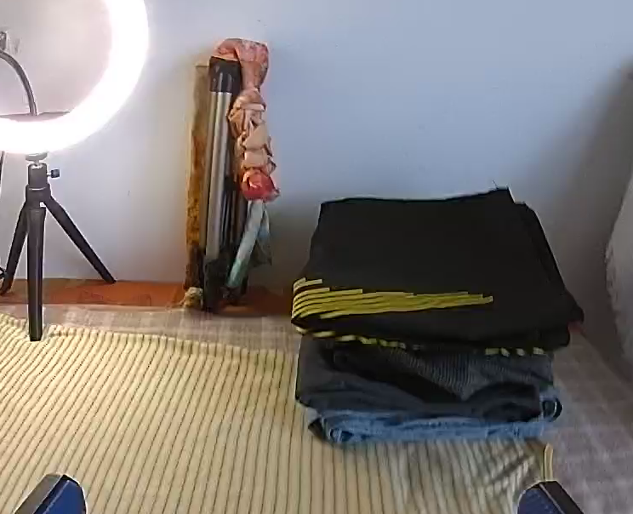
distance from camera to point [464, 147]? -> ~0.663 m
From where the camera stands, is point [425, 351] or point [590, 266] closer? -> point [425, 351]
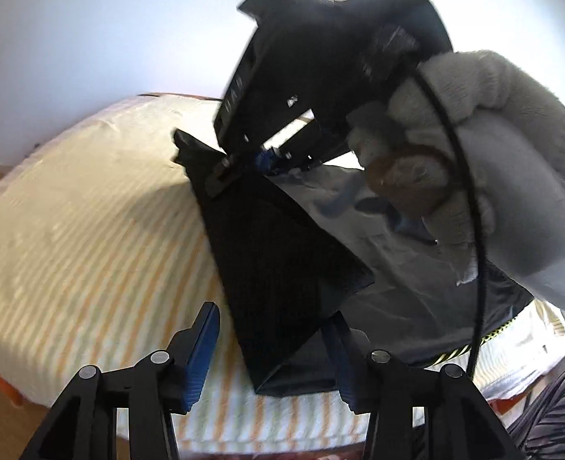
distance from camera to point [87, 229]? -> ~0.150 m
From where the camera stands, is point [125, 74] or point [255, 384] closer? -> point [255, 384]
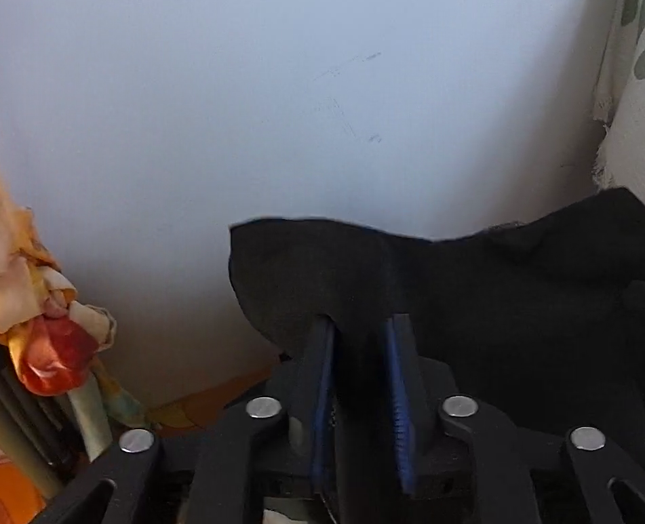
distance from camera to point [114, 70]? -> ~0.142 m
From where the camera stands, is point [86, 207] or point [431, 84] closer? -> point [86, 207]
